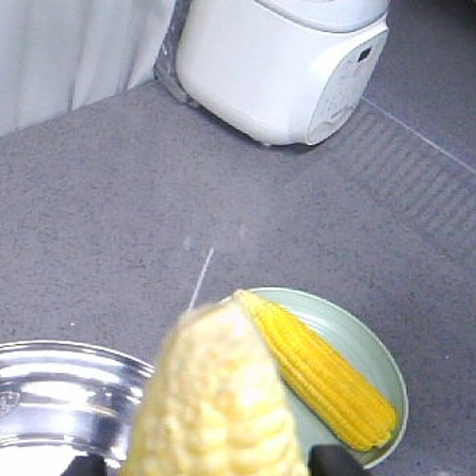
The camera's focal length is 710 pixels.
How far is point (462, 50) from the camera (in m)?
1.20
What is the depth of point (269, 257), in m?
0.74
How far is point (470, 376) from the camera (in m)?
0.71
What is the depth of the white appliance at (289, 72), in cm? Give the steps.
True size ≈ 23.3 cm
Opposite edges: (177, 72), (372, 72)
Size in the image = 372 - 177 = 195 px
Distance from the camera = focal length * true size / size in the image = 710 * 23.3 / 195 = 84.8 cm
